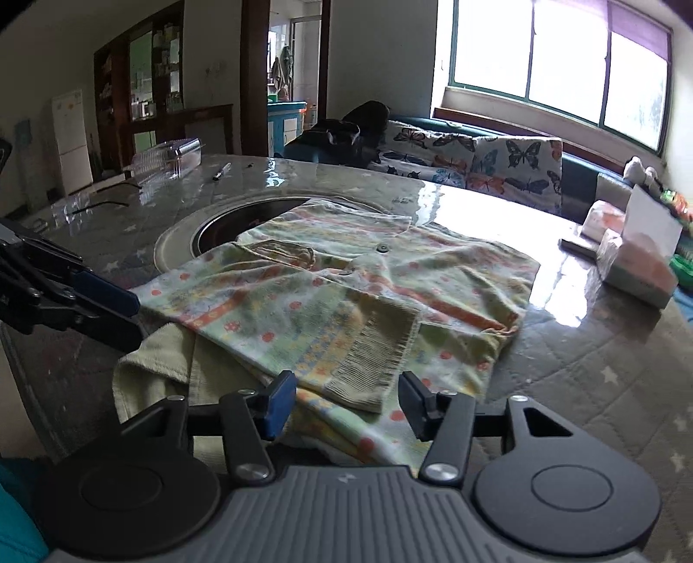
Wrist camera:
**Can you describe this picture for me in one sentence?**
A black gripper is positioned in front of a pale green, patterned garment lying on a shiny round table in a home, with a window and butterfly-print cushions behind it.

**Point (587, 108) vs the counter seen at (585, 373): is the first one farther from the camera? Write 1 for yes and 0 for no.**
1

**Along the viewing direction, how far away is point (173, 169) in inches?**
23.3 inches

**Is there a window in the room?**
Yes, at the upper right.

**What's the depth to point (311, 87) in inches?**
148.0 inches

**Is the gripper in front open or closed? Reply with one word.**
Open

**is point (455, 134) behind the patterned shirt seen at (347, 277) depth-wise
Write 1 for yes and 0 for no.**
1

